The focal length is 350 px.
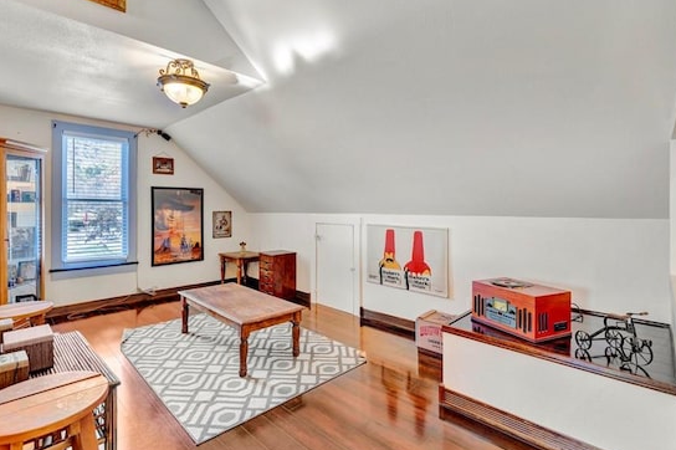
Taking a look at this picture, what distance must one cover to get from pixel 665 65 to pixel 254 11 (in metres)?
2.55

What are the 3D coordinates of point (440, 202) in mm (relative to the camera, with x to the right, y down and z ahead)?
(1013, -235, 3555)

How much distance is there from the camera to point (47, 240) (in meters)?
4.11

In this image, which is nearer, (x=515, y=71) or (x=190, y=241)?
(x=515, y=71)

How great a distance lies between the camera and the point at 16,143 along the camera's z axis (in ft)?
10.7

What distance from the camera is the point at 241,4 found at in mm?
2627

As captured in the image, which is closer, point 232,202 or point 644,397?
point 644,397

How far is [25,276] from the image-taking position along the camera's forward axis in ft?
12.1

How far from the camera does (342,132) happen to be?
10.7 ft

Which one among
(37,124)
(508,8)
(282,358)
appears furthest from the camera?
(37,124)

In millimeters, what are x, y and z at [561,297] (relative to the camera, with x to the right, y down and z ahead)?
(1431, 465, 2368)

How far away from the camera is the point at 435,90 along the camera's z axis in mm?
2435

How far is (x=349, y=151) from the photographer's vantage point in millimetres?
3469

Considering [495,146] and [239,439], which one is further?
[495,146]

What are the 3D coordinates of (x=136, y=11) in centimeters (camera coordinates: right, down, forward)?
(-151, -159, 245)

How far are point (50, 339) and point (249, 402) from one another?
4.32 feet

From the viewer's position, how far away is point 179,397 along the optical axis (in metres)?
2.53

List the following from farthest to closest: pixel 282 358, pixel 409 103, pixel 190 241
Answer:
pixel 190 241, pixel 282 358, pixel 409 103

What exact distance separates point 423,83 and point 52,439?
3.10m

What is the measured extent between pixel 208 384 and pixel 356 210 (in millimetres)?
2568

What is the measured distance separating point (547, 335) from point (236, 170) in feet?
13.8

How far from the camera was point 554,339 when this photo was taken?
7.63ft

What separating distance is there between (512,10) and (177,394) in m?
3.26
